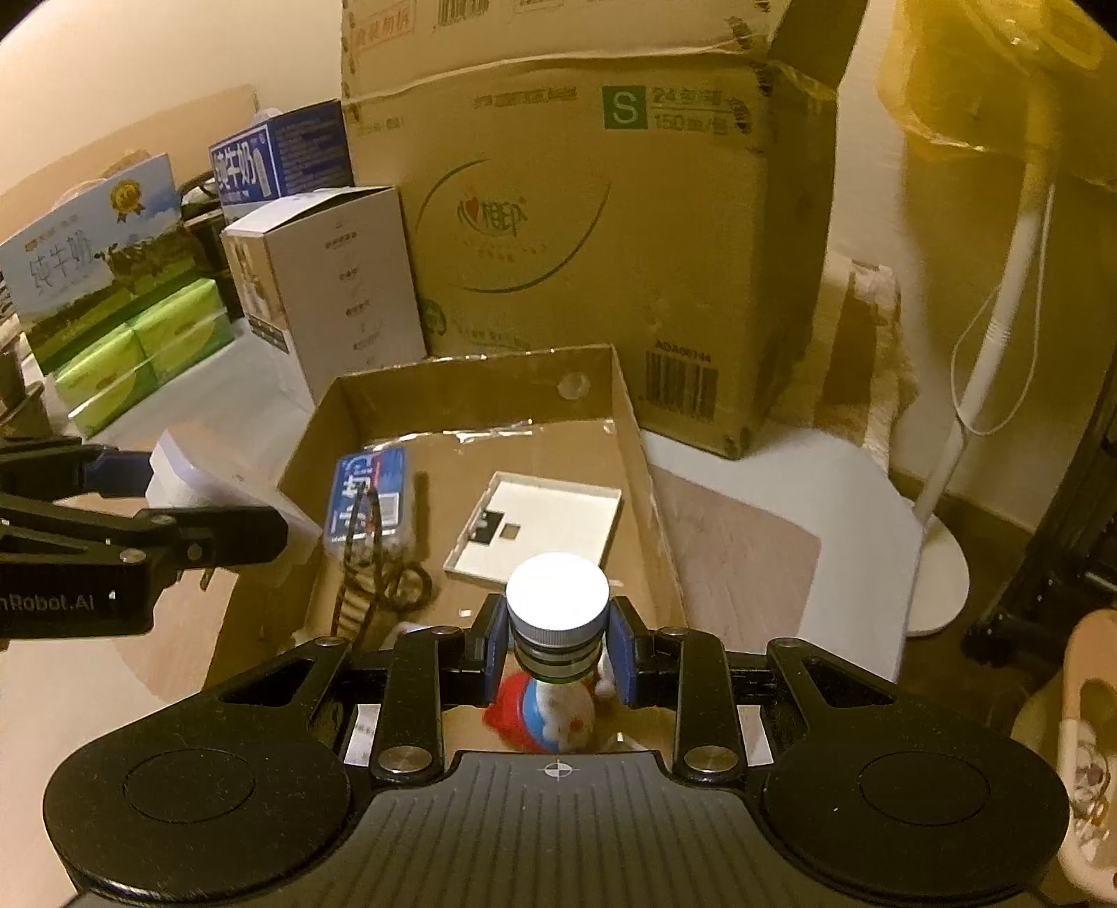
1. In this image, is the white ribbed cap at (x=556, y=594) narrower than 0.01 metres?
no
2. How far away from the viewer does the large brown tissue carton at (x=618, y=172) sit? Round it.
Roughly 11 inches from the viewpoint.
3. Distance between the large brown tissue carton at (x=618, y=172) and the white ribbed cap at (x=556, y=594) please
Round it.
Roughly 10 inches.
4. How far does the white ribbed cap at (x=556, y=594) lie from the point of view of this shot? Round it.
About 5 inches from the camera.
